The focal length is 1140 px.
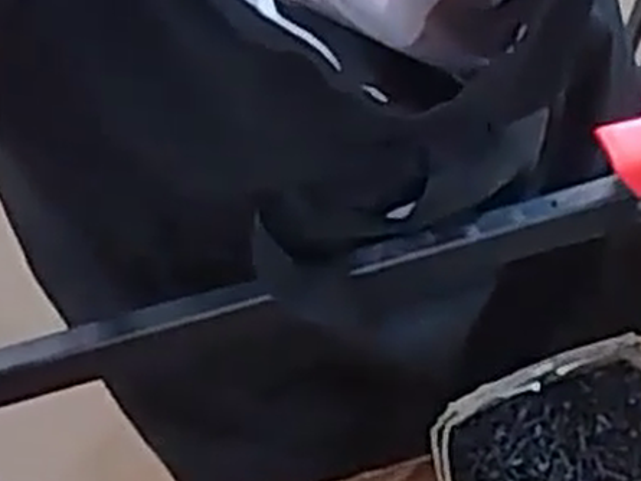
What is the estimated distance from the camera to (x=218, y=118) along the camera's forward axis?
41.4cm

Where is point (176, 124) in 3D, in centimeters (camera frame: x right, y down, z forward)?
(-5.2, -4.2, 41.5)

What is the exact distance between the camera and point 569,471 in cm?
69.2

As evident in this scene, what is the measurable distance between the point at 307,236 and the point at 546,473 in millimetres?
280

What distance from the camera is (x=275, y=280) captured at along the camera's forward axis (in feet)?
1.70

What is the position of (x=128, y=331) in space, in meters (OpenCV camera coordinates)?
(-0.090, 0.043, 0.550)

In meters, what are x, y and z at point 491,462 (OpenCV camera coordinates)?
(0.106, 0.137, 0.700)

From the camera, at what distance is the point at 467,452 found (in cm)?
70.1

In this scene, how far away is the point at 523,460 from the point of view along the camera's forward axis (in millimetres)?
699

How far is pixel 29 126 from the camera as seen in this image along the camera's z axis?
42.3 centimetres

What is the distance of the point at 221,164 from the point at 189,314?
10.3 cm

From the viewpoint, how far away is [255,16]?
33.0 cm

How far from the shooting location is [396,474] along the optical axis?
72.3 centimetres

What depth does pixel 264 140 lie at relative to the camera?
438 mm
